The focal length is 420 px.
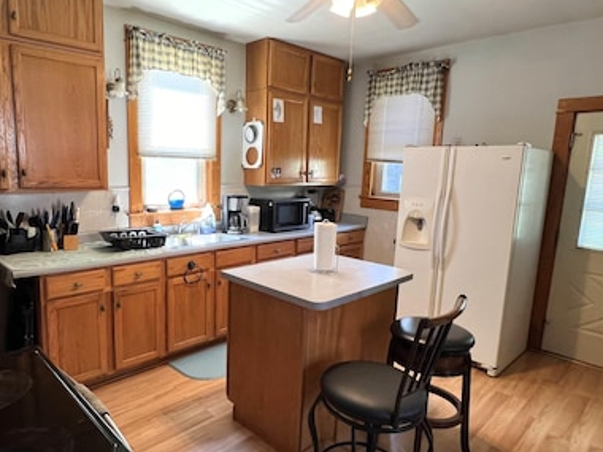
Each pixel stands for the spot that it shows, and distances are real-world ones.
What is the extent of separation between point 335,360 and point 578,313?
232 centimetres

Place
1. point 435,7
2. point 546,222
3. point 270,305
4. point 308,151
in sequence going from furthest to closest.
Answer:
point 308,151
point 546,222
point 435,7
point 270,305

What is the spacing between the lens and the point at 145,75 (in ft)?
10.2

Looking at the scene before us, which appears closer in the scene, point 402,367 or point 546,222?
point 402,367

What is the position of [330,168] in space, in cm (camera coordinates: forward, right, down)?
(450, 27, -60)

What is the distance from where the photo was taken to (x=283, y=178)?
396 cm

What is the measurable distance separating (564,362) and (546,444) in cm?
126

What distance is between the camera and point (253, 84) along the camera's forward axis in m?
3.78

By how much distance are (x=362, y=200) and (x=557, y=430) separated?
8.46 feet

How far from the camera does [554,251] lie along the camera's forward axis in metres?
3.52

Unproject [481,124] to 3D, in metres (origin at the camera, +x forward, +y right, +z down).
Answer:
(3.78, 1.48, -0.86)

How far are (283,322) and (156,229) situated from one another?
1.63 metres

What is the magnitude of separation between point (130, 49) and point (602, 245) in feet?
12.2

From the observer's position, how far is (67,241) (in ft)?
8.73

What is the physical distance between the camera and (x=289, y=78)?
3.84 metres

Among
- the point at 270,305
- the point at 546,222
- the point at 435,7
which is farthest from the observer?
the point at 546,222

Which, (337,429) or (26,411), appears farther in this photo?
(337,429)

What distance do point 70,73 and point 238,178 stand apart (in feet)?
5.84

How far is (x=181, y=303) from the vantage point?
2941 mm

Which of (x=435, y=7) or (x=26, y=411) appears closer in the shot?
(x=26, y=411)

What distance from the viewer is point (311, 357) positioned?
1.99 meters

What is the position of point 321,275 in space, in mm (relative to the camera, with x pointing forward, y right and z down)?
(2230, 86, 260)

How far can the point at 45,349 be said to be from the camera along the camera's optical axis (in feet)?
7.39
